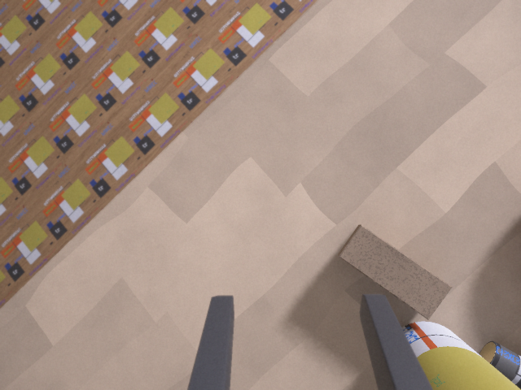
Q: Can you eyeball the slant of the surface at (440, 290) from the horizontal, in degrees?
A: 0
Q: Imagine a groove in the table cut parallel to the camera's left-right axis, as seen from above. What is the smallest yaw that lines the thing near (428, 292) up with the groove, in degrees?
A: 35
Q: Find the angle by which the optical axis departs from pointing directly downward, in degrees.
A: 10
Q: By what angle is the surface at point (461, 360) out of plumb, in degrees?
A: 0
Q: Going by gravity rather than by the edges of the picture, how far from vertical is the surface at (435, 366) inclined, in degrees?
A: 0
